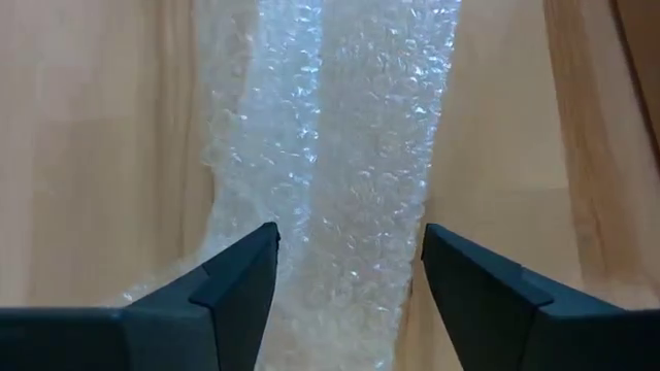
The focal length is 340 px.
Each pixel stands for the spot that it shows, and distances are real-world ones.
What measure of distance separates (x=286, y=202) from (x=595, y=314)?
11.8 cm

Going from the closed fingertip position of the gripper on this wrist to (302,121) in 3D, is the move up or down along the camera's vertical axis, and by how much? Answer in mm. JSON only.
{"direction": "up", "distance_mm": 49}

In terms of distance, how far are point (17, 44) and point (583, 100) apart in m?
0.272

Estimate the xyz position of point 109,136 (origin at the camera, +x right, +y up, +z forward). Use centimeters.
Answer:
(-9.9, 2.3, 14.9)

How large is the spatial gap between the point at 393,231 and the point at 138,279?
11.3 centimetres

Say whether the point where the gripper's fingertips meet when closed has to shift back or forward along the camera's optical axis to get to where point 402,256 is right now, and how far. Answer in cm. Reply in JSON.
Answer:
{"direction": "forward", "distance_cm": 4.1}

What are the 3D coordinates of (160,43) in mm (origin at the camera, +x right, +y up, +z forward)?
(-80, 67, 155)

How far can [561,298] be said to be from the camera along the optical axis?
6.1 cm

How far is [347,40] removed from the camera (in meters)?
0.157

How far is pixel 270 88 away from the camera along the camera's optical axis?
15.4 cm

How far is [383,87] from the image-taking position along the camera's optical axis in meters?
0.157

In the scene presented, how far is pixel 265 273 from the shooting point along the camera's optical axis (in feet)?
0.289

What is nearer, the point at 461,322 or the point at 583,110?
the point at 461,322

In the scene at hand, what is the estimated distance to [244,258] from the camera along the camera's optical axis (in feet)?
0.254

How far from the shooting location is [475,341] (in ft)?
0.253

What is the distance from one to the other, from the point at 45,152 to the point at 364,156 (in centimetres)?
14.1

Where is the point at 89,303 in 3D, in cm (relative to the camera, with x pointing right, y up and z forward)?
(-10.2, -4.9, 13.9)

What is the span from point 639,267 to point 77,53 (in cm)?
28.5

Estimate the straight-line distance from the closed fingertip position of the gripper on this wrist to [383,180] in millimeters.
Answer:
50

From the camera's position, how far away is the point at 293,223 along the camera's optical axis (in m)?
0.148

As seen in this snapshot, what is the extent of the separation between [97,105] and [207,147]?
2.12 inches

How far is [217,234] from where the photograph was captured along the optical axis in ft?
0.481

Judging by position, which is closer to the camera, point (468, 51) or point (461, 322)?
point (461, 322)

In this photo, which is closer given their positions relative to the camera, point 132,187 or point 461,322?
point 461,322

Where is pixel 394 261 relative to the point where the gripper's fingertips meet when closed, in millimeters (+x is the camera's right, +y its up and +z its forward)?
(18, -15, 41)
